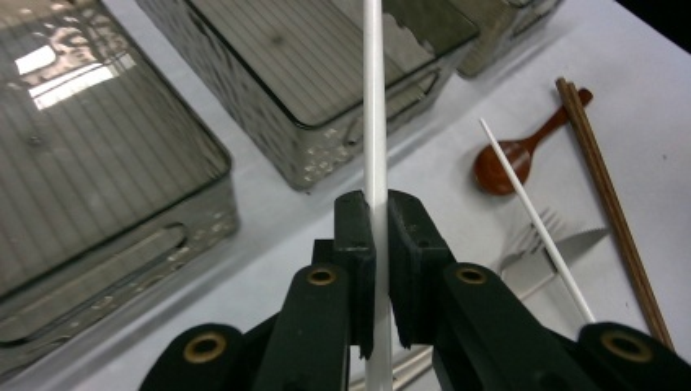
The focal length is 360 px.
the spot at column 450, row 33 z-depth = 10.0 inches
the spot at column 255, row 31 z-depth = 12.0 inches
the spot at column 191, row 119 z-depth = 7.2 inches
the spot at column 188, row 313 z-depth = 8.0 inches
the spot at column 87, row 281 z-depth = 6.0 inches
